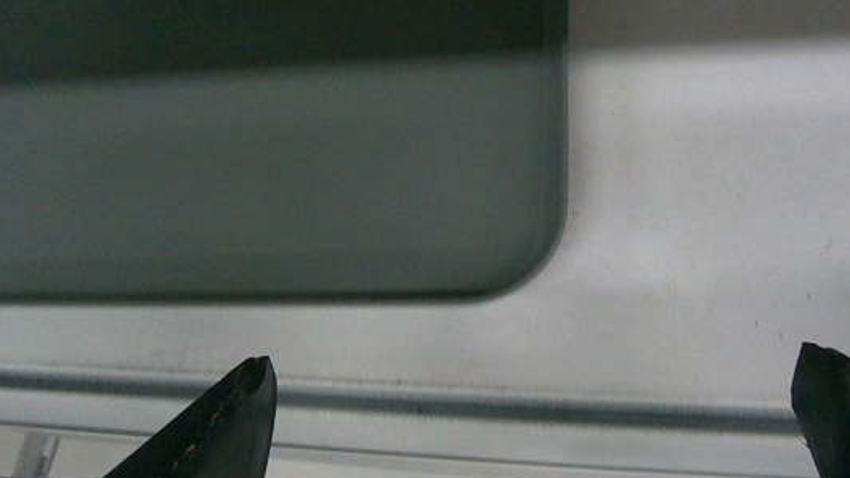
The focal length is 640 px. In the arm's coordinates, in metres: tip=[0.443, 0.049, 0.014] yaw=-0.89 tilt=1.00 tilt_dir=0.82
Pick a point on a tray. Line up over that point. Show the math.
Tray: pixel (254, 92)
Where the gripper would land: (575, 456)
Offset right in the picture ≈ -0.125 m
Offset up in the picture ≈ 0.145 m
Picture right, in the arm's axes = (cos(yaw), sin(yaw)) = (cos(-0.89), sin(-0.89)) = (0.629, -0.777)
Picture up, in the arm's axes = (-sin(yaw), cos(yaw)) = (0.777, 0.629)
Move = offset right × picture right + offset up × picture up = -0.125 × (0.629, -0.777) + 0.145 × (0.777, 0.629) = (0.034, 0.188) m
Target = tip + move = (0.443, 0.049) + (0.034, 0.188) = (0.477, 0.237) m
Distance to move = √(0.034² + 0.188²) = 0.191 m
Lined up before moving (within 0.02 m)? 0.191 ≥ 0.02, so no
